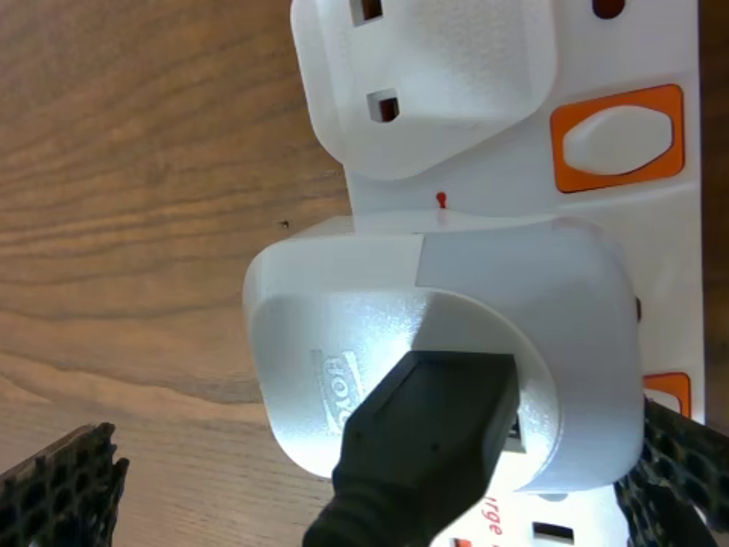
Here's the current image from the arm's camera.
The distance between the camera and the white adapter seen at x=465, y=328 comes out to 7.1 cm.
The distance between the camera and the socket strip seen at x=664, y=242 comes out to 9.1 cm.
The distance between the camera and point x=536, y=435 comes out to 7.2 cm.
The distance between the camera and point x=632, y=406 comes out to 7.0 cm.
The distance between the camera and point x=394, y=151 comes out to 9.7 cm.
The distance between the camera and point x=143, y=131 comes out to 15.9 cm.
